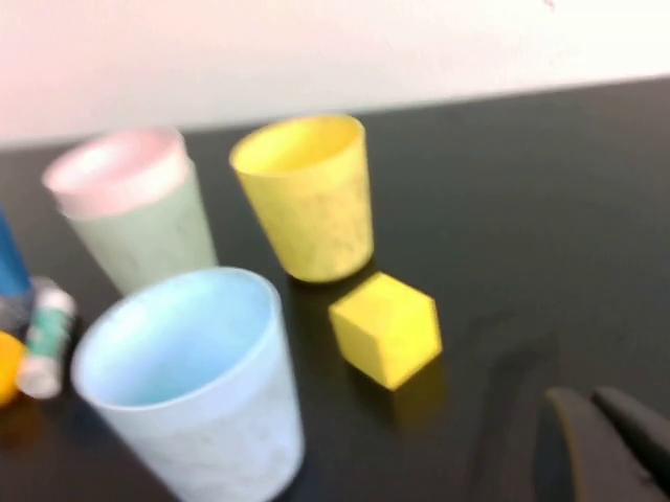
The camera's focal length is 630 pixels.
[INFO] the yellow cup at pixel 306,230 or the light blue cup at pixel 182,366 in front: light blue cup
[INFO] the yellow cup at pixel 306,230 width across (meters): 0.067
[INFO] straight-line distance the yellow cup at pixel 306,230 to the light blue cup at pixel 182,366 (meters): 0.116
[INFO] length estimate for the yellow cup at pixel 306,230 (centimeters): 10.2
